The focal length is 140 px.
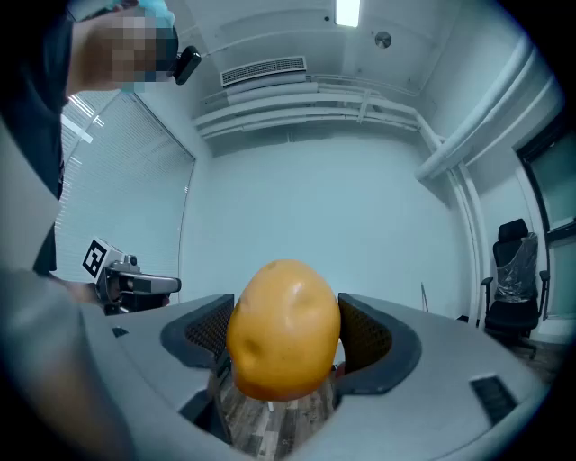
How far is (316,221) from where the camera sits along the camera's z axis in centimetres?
141.6

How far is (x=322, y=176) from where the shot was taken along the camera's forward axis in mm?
1530

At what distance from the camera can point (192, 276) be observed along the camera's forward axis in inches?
52.56

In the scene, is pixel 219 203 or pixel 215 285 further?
pixel 219 203

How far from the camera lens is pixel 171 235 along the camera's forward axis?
1.109 metres

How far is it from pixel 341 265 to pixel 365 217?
1.930 feet

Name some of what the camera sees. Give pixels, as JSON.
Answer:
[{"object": "food", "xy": [283, 329]}]

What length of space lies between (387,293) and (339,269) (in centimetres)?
60.3

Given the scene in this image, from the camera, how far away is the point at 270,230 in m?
1.436

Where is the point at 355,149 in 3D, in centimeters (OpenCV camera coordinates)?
(91.5, -108.1, 158.7)

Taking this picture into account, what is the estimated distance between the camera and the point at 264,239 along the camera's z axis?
4.664 feet

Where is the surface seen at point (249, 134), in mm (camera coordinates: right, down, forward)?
(-595, -1471, 1844)

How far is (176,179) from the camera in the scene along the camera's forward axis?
117.9 centimetres

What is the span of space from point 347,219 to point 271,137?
1.572m

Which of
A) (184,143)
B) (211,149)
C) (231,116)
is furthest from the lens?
(211,149)

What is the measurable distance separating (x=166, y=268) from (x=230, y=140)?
201.4 centimetres

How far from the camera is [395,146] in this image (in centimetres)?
154.0

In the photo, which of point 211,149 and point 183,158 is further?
point 211,149
